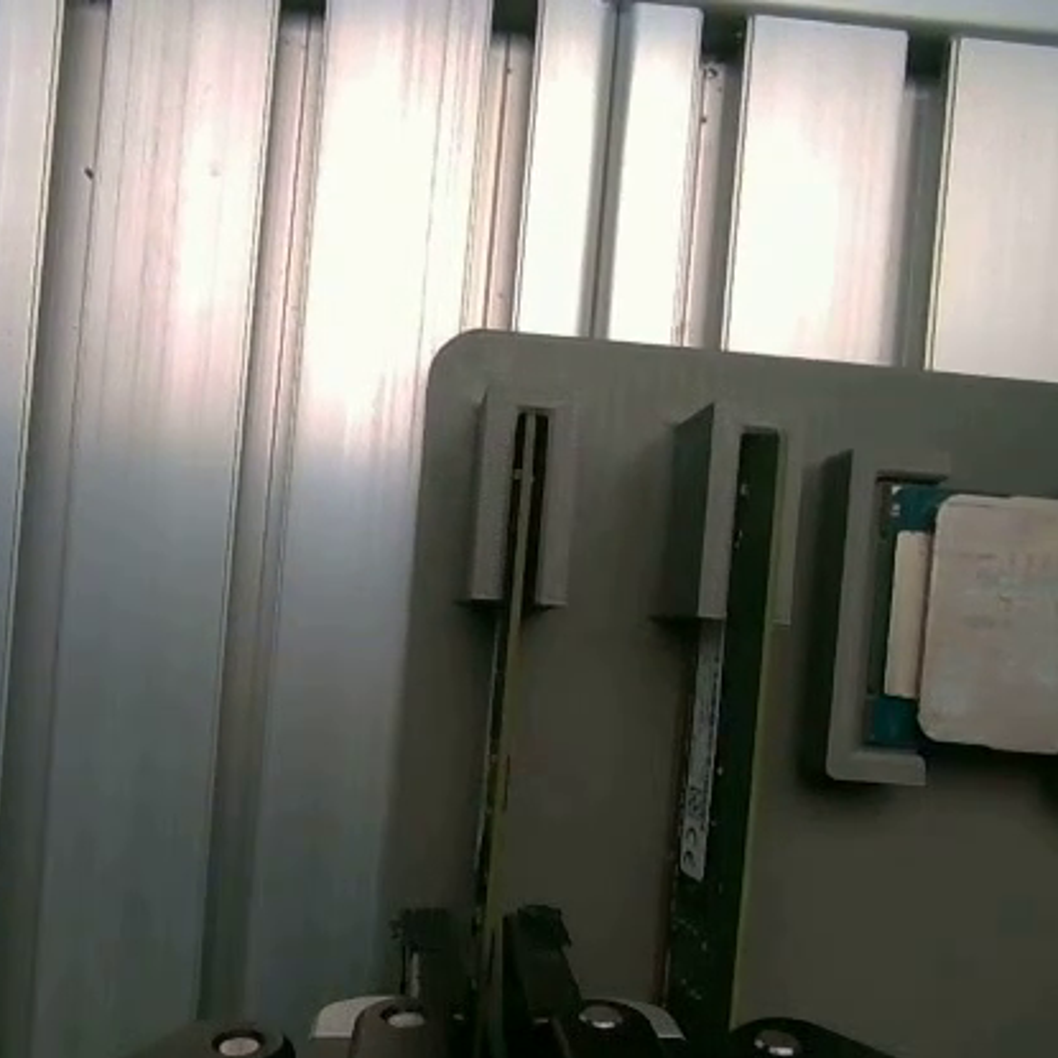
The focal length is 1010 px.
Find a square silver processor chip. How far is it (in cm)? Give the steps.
Pixel: (1046, 597)
Endpoints: (1031, 753), (1055, 502)
Span in pixels = √((1055 - 1031)² + (753 - 502)²) = 252 px
Real span ≈ 4.3 cm
Distance = focal length × real span / span in pixels = 1010 × 4.3 / 252 = 17.2 cm
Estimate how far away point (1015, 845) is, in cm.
18.3
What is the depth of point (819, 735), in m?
0.177
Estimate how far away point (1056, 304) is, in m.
0.189
